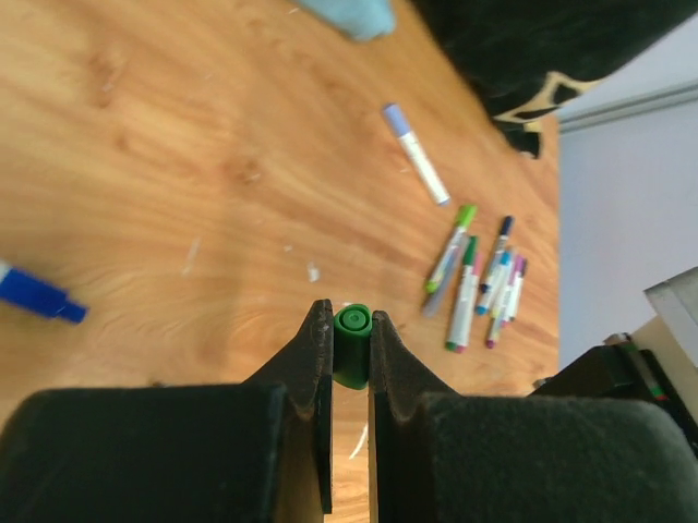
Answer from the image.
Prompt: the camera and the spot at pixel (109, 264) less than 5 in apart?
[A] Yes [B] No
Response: B

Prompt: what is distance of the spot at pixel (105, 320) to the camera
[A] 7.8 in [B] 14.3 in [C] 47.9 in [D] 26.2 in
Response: A

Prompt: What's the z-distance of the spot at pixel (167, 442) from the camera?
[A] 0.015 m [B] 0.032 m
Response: B

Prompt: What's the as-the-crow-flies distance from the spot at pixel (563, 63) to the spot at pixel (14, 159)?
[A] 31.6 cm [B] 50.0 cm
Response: B

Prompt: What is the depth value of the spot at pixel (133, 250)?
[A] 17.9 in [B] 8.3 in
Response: B

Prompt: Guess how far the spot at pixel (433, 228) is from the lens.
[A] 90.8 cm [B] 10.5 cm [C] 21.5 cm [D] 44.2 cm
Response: D

